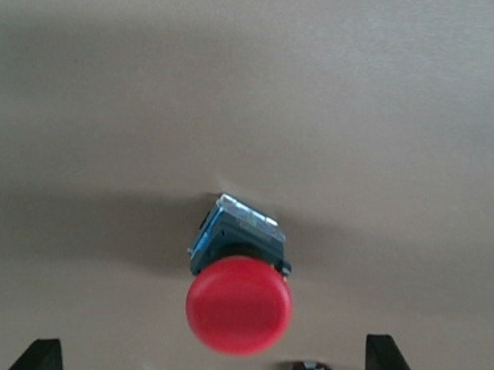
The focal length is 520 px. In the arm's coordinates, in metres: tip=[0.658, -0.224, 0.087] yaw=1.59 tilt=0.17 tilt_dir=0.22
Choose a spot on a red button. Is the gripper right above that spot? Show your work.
Red button: pixel (239, 304)
Going straight down, the gripper lands at: (218, 308)
Gap right in the image ≈ 0.008 m
Gap up in the image ≈ 0.001 m
Image right, in the arm's axes = (cos(yaw), sin(yaw)) = (cos(1.59), sin(1.59)) = (-0.019, 1.000)
Image up, in the arm's axes = (-sin(yaw), cos(yaw)) = (-1.000, -0.019)
Move = gap right × image right + gap up × image up = 0.008 × (-0.019, 1.000) + 0.001 × (-1.000, -0.019) = (-0.001, 0.008) m
Goal = tip + move = (0.658, -0.224) + (-0.001, 0.008) = (0.657, -0.216) m
Distance to move = √((-0.001)² + 0.008²) = 0.008 m
Lined up (within 0.02 m)? 0.008 < 0.02, so yes
